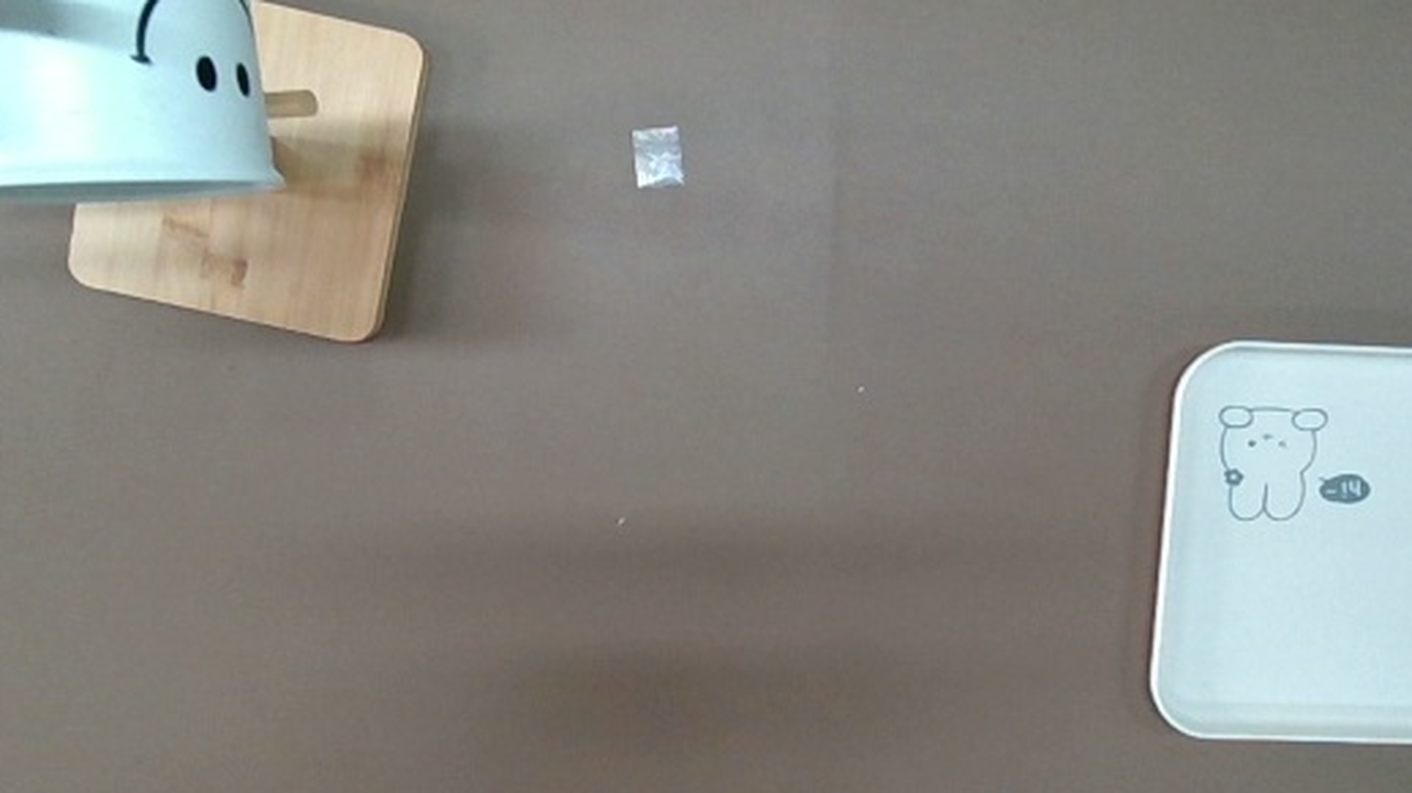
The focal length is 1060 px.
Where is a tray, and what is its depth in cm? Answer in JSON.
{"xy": [1380, 554], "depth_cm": 57.9}
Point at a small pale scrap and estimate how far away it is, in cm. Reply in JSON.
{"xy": [652, 145], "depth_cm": 55.0}
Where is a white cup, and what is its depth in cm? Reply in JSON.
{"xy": [77, 64], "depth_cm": 26.7}
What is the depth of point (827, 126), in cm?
55.1
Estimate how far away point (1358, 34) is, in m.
0.549
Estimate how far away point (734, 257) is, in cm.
55.8
